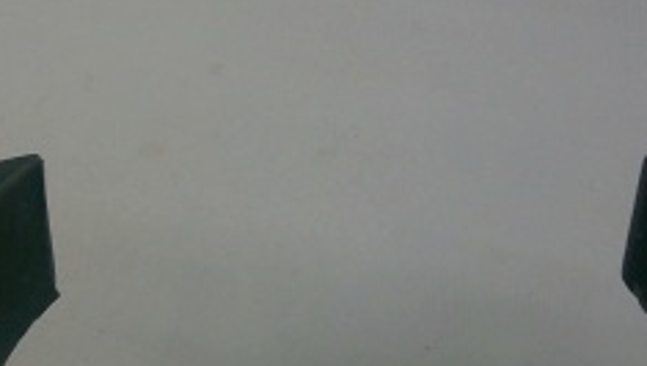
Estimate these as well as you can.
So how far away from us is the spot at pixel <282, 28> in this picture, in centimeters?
23.4 centimeters.
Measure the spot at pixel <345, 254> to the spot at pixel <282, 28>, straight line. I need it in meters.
0.106 meters.
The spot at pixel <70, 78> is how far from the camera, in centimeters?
21.8 centimeters.
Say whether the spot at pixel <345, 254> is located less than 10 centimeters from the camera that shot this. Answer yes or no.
No.
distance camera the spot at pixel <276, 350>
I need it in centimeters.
15.3 centimeters.
